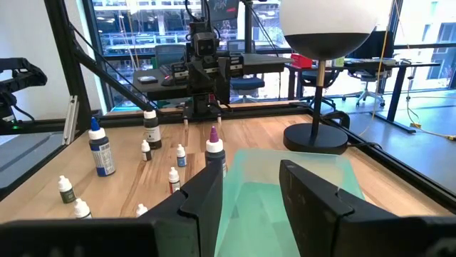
Scanning the photo from its right edge to its left, does the centre come after or before the small white bottle near (x=83, y=213)?
1. after 2. before
Answer: 2
Which of the small white bottle near (x=83, y=213) or the purple-tipped bottle near (x=214, y=153) has the larger y coordinate if y increases upward in the image?
1. the purple-tipped bottle 2. the small white bottle
Answer: 1
Which direction, as seen by the camera, would carry the purple-tipped bottle near (x=214, y=153) away from the small white bottle near (x=83, y=213) rather than toward it: right or left?
1. right 2. left
Answer: 1
